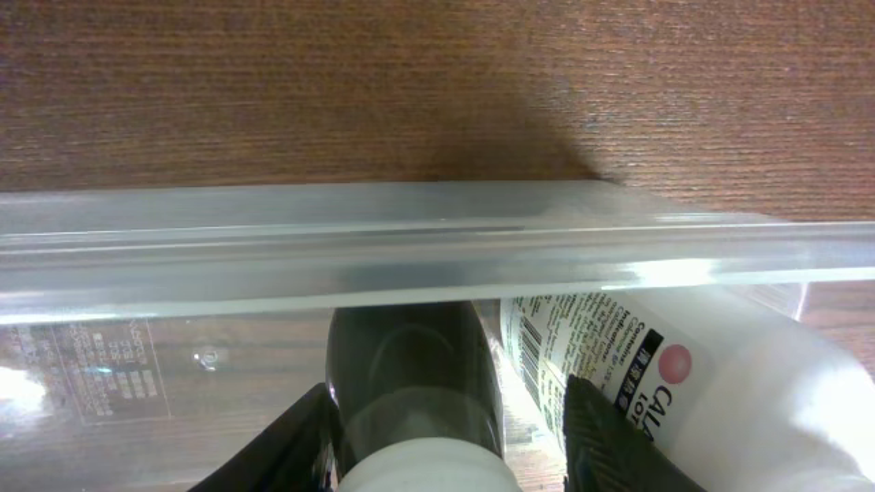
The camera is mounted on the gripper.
Suppose a bug flipped the camera feed horizontally. Would the white bottle located at [745, 395] then show up to the right or left of the white cap located at [432, 463]?

left

If this photo were flipped left-to-right, would the white bottle located at [745, 395] be to the right or left of the white cap located at [432, 463]?

left

